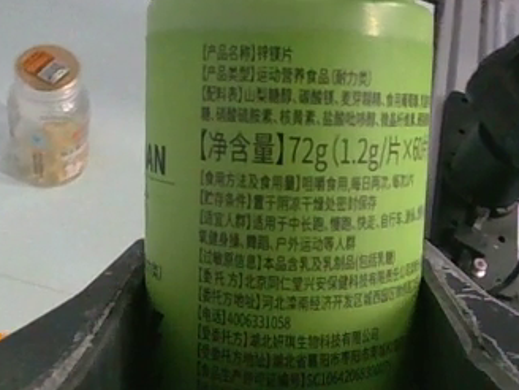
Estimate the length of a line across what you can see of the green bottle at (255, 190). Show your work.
Actual span ≈ 4.5 cm
Opposite edges: (145, 189), (424, 193)
Span in pixels = √((424 - 145)² + (193 - 189)²) = 279 px
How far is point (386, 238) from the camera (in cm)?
10.5
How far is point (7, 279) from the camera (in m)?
0.42
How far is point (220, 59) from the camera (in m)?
0.10
